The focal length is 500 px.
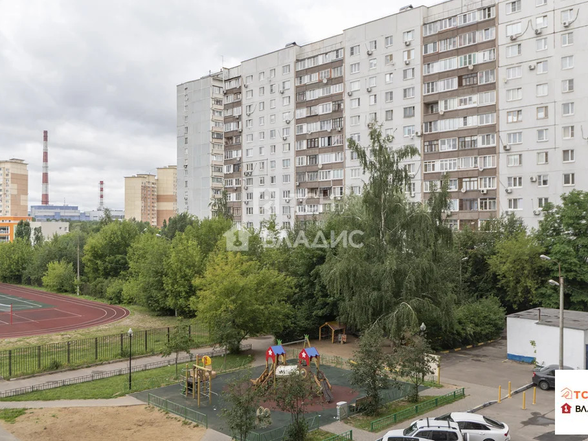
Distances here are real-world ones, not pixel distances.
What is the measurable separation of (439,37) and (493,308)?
103 feet

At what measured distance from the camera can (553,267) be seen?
125ft

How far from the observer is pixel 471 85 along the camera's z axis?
52.3 m

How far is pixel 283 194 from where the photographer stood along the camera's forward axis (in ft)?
228

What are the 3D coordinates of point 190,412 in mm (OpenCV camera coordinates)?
(-4506, 8337, 21850)

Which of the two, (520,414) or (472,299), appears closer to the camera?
(520,414)

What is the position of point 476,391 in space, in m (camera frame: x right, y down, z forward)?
(9.11, 8.54, 25.16)

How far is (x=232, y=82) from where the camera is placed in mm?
76136

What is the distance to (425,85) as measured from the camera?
55481mm

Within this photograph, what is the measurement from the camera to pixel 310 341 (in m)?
37.2

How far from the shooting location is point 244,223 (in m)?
73.4

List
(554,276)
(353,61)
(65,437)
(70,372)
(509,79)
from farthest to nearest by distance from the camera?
1. (353,61)
2. (509,79)
3. (554,276)
4. (70,372)
5. (65,437)

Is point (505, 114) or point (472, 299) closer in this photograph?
point (472, 299)

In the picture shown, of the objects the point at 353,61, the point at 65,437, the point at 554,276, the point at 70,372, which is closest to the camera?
the point at 65,437

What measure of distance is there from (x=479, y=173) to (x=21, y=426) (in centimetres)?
4550

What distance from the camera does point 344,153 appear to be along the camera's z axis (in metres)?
62.9

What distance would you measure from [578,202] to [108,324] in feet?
134

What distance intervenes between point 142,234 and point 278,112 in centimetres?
2467

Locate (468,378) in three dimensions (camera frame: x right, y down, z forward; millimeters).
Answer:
(9595, 8686, 27691)

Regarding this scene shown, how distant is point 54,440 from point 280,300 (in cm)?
1847

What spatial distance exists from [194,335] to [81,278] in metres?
37.6

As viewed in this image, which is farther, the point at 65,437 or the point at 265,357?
the point at 265,357

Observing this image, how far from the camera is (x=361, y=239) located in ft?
108
